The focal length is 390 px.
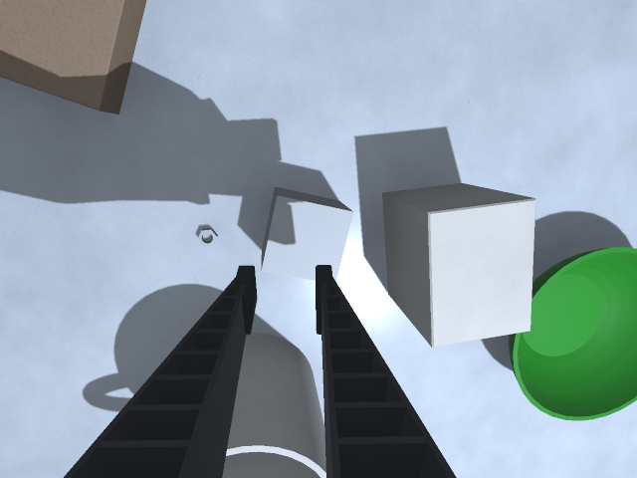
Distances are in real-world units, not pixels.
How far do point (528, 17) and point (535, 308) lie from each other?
0.183 m

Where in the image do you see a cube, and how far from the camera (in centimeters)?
(305, 234), 19.9 centimeters

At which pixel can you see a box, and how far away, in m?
(460, 260), 0.180 m

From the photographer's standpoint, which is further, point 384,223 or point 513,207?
point 384,223

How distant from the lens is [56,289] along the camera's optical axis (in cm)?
22.8

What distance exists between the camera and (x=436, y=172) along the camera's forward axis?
0.242 m

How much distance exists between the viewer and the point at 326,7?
212 mm

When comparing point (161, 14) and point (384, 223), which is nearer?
point (161, 14)

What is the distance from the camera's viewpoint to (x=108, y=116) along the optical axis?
8.26 inches

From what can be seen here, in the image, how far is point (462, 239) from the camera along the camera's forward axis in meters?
0.178

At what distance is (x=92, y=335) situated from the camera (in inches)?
9.33

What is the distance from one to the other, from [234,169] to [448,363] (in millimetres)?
196

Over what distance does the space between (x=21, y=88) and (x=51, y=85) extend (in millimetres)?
40

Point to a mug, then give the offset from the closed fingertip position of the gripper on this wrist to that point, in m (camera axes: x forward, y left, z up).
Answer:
(276, 414), offset (0.013, 0.006, -0.062)

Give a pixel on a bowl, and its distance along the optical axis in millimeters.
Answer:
[581, 337], 282 millimeters

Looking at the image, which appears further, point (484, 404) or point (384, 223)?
point (484, 404)

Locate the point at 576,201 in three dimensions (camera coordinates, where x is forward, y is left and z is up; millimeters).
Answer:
(260, -171, 25)

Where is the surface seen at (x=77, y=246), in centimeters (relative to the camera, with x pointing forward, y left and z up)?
(22.4, 13.7, -0.4)

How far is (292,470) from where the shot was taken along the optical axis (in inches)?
9.13

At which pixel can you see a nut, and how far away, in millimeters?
(205, 242), 229 millimeters

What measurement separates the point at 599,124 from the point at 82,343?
34.8 cm

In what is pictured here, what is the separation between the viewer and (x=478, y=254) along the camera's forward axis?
0.181 metres
